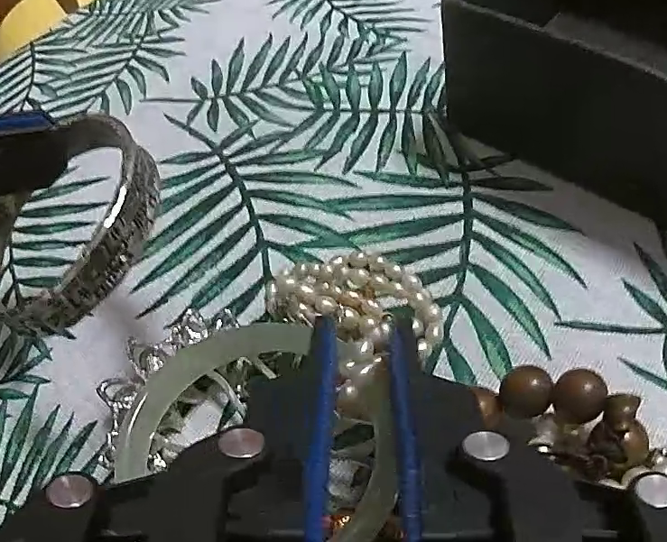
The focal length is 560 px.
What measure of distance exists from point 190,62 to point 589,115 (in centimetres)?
19.5

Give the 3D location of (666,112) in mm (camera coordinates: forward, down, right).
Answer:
(131, -42, 93)

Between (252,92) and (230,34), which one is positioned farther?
(230,34)

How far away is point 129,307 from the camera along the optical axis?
0.18 metres

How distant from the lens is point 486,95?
0.580 ft

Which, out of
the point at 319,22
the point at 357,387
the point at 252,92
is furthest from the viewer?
the point at 319,22

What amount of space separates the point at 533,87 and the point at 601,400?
0.10m

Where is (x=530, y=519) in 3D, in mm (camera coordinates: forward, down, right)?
(65, 33, 25)

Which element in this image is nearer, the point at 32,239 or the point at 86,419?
the point at 86,419

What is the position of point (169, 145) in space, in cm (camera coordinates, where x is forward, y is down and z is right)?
(22.5, -5.2, -7.0)

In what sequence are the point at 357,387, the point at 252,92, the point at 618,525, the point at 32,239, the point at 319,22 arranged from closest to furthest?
the point at 618,525 → the point at 357,387 → the point at 32,239 → the point at 252,92 → the point at 319,22

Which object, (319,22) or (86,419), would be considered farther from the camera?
(319,22)

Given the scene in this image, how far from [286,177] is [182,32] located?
143 millimetres

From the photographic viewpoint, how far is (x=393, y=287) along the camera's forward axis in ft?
0.54

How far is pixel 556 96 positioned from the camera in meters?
0.16

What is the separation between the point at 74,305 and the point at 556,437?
10.9 centimetres

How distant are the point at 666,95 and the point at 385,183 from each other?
0.330 ft

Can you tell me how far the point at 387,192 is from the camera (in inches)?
7.56

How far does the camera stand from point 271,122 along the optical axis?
0.22 meters

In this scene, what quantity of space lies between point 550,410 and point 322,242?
9.3 cm

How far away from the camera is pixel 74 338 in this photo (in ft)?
0.57

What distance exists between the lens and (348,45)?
248mm

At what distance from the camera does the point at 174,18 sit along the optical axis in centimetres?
29.5
